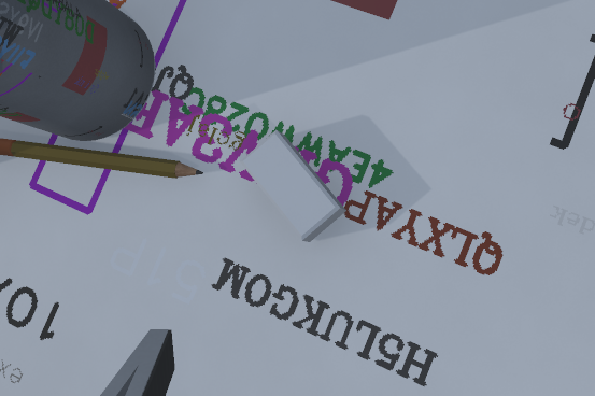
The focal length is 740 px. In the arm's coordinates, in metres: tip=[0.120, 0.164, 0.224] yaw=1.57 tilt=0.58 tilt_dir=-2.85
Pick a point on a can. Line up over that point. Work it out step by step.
Can: pixel (4, 25)
Where the gripper would land: (443, 315)
Gap right in the picture ≈ -0.138 m
Gap up in the picture ≈ 0.096 m
Picture right, in the arm's axes = (cos(yaw), sin(yaw)) = (cos(1.57), sin(1.57)) = (0.001, 1.000)
Picture up, in the arm's axes = (-sin(yaw), cos(yaw)) = (-1.000, 0.001)
Move = gap right × picture right + gap up × picture up = -0.138 × (0.001, 1.000) + 0.096 × (-1.000, 0.001) = (-0.096, -0.138) m
Target = tip + move = (0.120, 0.164) + (-0.096, -0.138) = (0.024, 0.026) m
Length of the move = √((-0.096)² + (-0.138)²) = 0.168 m
Lined up already (within 0.02 m)? 0.168 ≥ 0.02, so no
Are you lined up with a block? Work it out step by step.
Block: pixel (293, 186)
Where the gripper would land: (443, 315)
Gap right in the picture ≈ -0.062 m
Gap up in the picture ≈ 0.053 m
Picture right, in the arm's axes = (cos(yaw), sin(yaw)) = (cos(1.57), sin(1.57)) = (0.001, 1.000)
Picture up, in the arm's axes = (-sin(yaw), cos(yaw)) = (-1.000, 0.001)
Move = gap right × picture right + gap up × picture up = -0.062 × (0.001, 1.000) + 0.053 × (-1.000, 0.001) = (-0.053, -0.062) m
Target = tip + move = (0.120, 0.164) + (-0.053, -0.062) = (0.067, 0.102) m
Length of the move = √((-0.053)² + (-0.062)²) = 0.082 m
Lined up (within 0.02 m)? 0.082 ≥ 0.02, so no
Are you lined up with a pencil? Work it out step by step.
Pencil: pixel (93, 158)
Where the gripper would land: (443, 315)
Gap right in the picture ≈ -0.162 m
Gap up in the picture ≈ 0.067 m
Picture right, in the arm's axes = (cos(yaw), sin(yaw)) = (cos(1.57), sin(1.57)) = (0.001, 1.000)
Picture up, in the arm's axes = (-sin(yaw), cos(yaw)) = (-1.000, 0.001)
Move = gap right × picture right + gap up × picture up = -0.162 × (0.001, 1.000) + 0.067 × (-1.000, 0.001) = (-0.067, -0.162) m
Target = tip + move = (0.120, 0.164) + (-0.067, -0.162) = (0.053, 0.002) m
Length of the move = √((-0.067)² + (-0.162)²) = 0.175 m
Lined up (within 0.02 m)? 0.175 ≥ 0.02, so no
